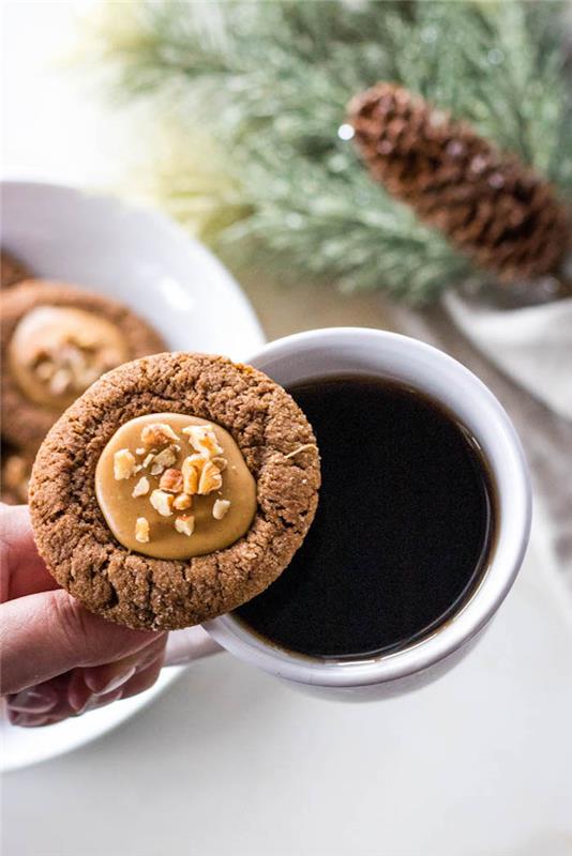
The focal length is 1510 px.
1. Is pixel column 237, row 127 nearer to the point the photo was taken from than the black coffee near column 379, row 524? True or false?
false
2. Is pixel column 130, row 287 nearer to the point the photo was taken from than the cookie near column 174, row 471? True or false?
false
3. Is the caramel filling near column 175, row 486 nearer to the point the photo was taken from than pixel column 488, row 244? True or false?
true
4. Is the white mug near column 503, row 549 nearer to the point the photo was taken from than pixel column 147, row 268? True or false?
true
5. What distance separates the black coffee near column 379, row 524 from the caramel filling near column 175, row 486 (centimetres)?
6.5
